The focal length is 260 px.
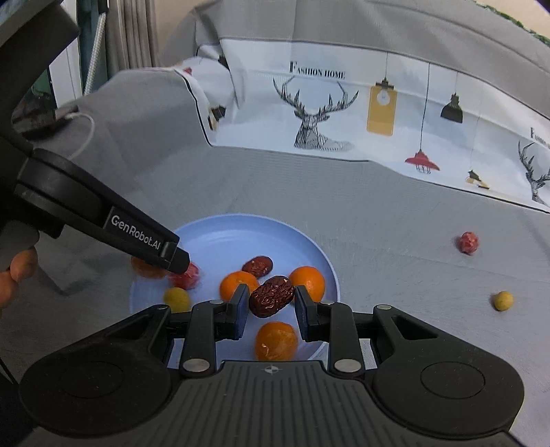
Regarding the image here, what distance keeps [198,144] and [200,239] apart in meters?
0.26

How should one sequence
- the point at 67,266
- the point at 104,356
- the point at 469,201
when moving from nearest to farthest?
the point at 104,356 → the point at 67,266 → the point at 469,201

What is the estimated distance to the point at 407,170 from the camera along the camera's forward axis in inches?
17.39

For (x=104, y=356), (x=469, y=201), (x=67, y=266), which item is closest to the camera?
(x=104, y=356)

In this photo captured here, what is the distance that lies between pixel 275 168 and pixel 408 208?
0.755ft

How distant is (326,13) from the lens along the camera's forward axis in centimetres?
41.6

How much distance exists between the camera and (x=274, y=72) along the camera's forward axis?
0.50 metres

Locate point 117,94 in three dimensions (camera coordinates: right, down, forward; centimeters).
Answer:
(-24.4, -21.3, 30.7)

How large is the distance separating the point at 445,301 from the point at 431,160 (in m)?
0.35

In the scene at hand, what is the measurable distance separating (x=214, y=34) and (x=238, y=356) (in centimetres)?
68.8

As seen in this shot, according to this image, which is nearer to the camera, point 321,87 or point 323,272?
point 323,272

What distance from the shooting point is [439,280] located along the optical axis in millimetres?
259

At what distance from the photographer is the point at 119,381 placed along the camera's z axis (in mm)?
45

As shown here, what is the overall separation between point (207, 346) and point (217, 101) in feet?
1.76

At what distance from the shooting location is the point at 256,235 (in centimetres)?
29.6

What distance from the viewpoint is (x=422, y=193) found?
0.39m

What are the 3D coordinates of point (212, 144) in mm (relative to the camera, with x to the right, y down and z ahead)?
(-124, -177, 500)

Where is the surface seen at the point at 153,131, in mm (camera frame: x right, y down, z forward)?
(-191, -158, 357)

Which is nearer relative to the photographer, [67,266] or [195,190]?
[67,266]

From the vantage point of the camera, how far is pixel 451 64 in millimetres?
366

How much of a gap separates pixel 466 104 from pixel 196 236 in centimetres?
59.4

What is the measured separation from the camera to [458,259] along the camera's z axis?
0.28 meters

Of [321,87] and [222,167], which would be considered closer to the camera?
[222,167]
